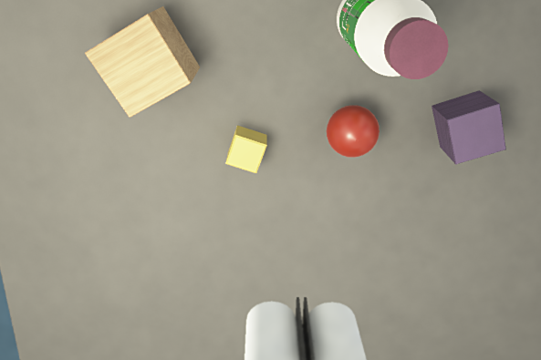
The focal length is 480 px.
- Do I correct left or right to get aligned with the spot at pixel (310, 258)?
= right
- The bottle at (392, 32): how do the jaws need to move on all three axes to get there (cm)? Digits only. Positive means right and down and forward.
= +5.9, -5.1, +16.7
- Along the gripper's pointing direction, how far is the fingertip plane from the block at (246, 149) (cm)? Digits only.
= 27.9
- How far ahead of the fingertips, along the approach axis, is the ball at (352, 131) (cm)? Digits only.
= 26.3
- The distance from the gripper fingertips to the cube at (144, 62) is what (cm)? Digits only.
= 26.8
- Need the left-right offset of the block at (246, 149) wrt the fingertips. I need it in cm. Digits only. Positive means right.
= -2.2
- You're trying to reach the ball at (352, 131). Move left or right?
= right
